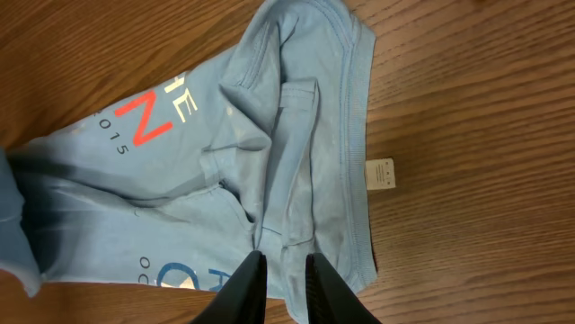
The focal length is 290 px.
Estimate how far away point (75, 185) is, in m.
0.342
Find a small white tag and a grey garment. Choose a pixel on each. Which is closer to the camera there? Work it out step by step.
Small white tag: at (380, 170), depth ≈ 25.2 cm
Grey garment: at (208, 172), depth ≈ 28.3 cm
Depths: 25.2 < 28.3
Answer: small white tag
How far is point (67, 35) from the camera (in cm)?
31.3
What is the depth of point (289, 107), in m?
0.258
